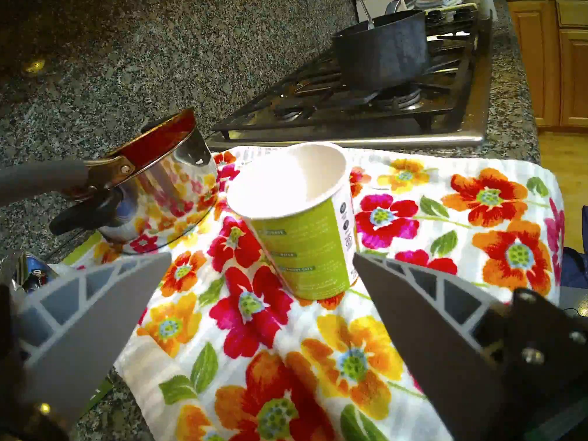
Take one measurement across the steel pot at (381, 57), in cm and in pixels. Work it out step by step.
Real span ≈ 13.3 cm
Edge pixels: (338, 62), (426, 41)
Apparent span = √((426 − 338)² + (62 − 41)²) = 90 px
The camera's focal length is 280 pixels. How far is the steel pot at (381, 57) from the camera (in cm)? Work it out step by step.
Depth = focal length × real span ÷ apparent span = 280 × 13.3 ÷ 90 = 41.4 cm
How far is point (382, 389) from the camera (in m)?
0.138
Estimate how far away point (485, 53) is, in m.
0.487
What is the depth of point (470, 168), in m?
0.252
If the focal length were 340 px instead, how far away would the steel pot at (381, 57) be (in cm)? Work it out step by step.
Depth = focal length × real span ÷ apparent span = 340 × 13.3 ÷ 90 = 50.2 cm
